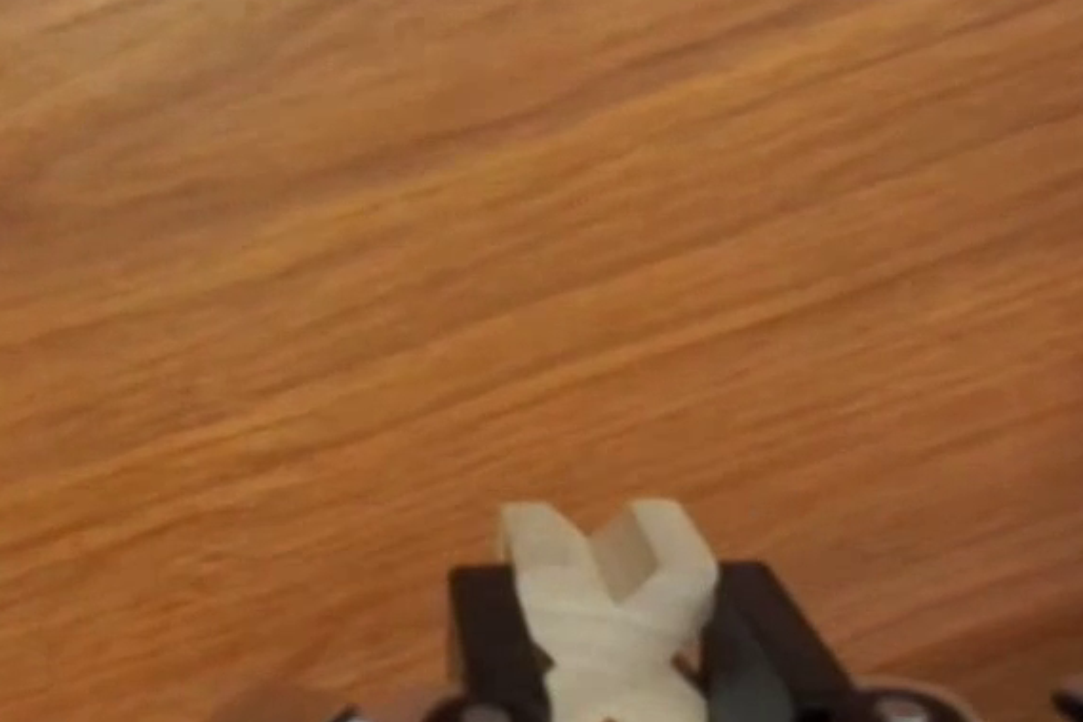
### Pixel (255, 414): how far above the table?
0.000 meters

